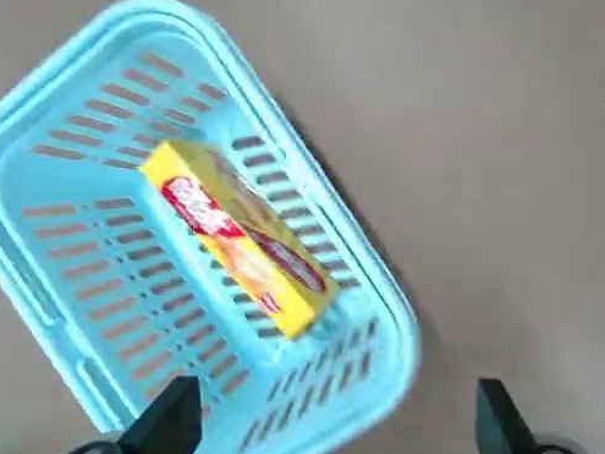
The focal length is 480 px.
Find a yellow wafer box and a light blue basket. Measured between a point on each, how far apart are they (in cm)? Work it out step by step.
Yellow wafer box: pixel (240, 230), depth: about 40.3 cm
Light blue basket: pixel (117, 293), depth: about 40.5 cm
Difference across the image: about 11.9 cm
Depth difference = 40.5 - 40.3 = 0.2 cm
Distance = sqrt(difference across the image^2 + depth difference^2) = sqrt(11.9^2 + 0.2^2) = 11.9 cm
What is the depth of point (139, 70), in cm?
35.5
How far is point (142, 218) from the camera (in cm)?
49.1
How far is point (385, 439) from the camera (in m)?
0.50
